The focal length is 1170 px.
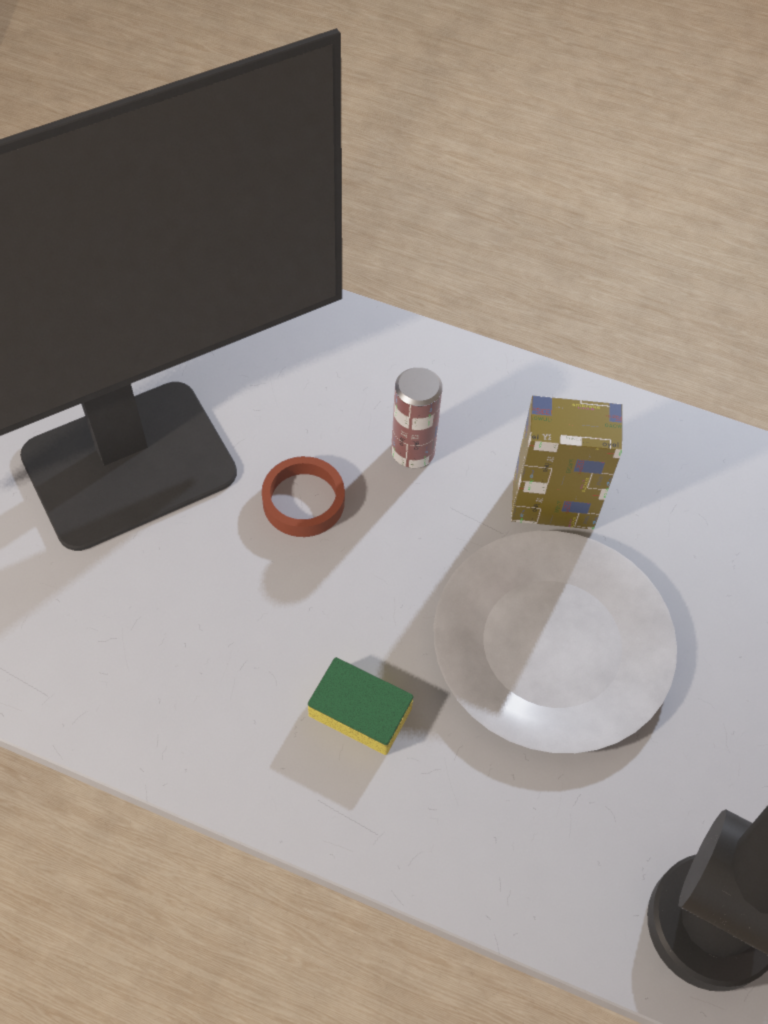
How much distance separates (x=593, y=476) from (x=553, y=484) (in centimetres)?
4.6

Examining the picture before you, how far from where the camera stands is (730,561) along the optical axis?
1338 millimetres

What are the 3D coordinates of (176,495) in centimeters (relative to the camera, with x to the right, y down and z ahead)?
(-24.0, -1.9, 135.2)

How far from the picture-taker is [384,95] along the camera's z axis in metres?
3.038

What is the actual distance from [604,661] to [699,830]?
0.198 m

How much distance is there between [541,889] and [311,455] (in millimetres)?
560

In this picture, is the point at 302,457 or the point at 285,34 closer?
the point at 302,457

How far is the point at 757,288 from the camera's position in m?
2.729

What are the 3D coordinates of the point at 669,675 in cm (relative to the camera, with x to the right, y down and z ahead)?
(30.4, 17.4, 124.1)

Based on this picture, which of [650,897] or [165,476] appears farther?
[165,476]

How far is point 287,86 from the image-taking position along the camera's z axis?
1047mm

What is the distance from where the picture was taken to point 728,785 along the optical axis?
1.202 meters

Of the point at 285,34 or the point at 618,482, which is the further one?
the point at 285,34

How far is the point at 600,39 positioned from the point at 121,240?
2472 millimetres

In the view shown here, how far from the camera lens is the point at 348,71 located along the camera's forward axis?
3.082 m

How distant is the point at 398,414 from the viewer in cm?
131.1

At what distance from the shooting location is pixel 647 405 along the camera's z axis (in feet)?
4.752
